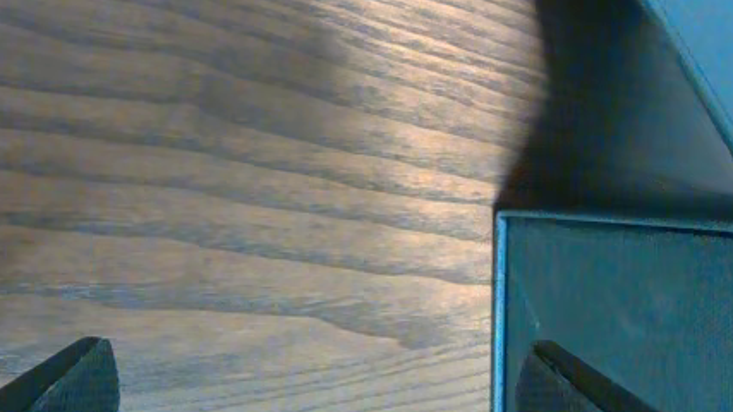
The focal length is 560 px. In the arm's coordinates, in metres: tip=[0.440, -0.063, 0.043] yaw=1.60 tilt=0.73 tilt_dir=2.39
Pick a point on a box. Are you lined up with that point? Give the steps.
Box: pixel (689, 163)
Going straight down, the gripper lands at: (196, 309)
Offset right in the image ≈ 0.245 m
Offset up in the image ≈ 0.046 m
Image right, in the arm's axes = (cos(yaw), sin(yaw)) = (cos(1.60), sin(1.60)) = (-0.029, 1.000)
Image up, in the arm's axes = (-sin(yaw), cos(yaw)) = (-1.000, -0.029)
Move = offset right × image right + offset up × image up = 0.245 × (-0.029, 1.000) + 0.046 × (-1.000, -0.029) = (-0.053, 0.244) m
Target = tip + move = (0.440, -0.063) + (-0.053, 0.244) = (0.387, 0.181) m
Length of the move = √((-0.053)² + 0.244²) = 0.250 m
Lined up (within 0.02 m)? 0.250 ≥ 0.02, so no
